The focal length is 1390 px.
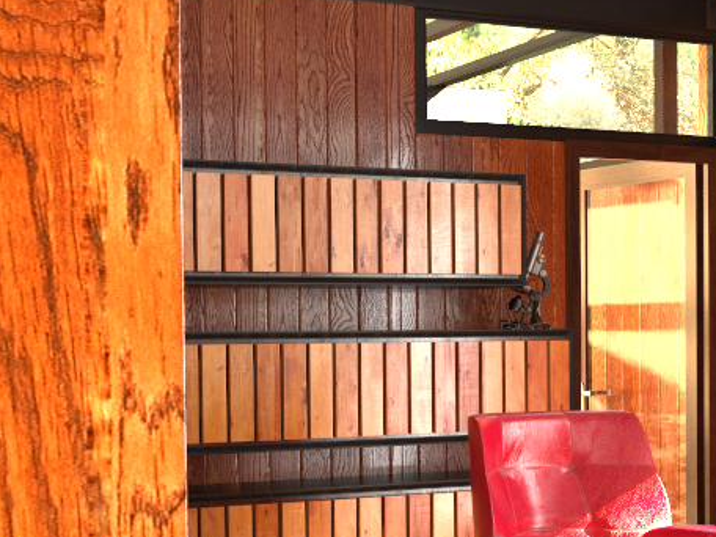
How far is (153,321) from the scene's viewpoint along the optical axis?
3.26 ft

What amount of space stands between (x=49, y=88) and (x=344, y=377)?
3.64 metres

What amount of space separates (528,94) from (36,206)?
455 centimetres

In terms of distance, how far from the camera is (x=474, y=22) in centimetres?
529

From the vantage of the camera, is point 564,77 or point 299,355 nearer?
point 299,355

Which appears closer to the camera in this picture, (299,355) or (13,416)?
(13,416)

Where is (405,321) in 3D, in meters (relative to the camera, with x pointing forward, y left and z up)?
(5.06, -0.17, -0.19)

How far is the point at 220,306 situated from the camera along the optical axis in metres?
4.73

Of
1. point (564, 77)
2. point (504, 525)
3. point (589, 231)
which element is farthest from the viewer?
point (589, 231)

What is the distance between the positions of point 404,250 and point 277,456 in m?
0.83

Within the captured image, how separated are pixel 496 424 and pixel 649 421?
2.19 meters

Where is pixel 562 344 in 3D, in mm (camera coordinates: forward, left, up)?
(4984, -721, -272)

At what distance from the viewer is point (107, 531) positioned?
97 cm

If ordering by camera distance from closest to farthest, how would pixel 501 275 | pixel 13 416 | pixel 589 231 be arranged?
pixel 13 416 → pixel 501 275 → pixel 589 231

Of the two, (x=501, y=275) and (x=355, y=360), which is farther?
(x=501, y=275)

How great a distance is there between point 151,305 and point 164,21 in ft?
0.67

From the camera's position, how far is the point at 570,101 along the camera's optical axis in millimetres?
5475

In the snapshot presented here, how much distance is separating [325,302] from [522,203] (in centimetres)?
77

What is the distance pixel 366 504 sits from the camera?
181 inches

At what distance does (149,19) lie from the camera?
100cm

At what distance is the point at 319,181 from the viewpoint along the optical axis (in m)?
4.57

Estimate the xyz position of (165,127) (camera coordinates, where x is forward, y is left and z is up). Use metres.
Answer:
(1.01, 0.14, 0.10)

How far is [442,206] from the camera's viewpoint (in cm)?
478
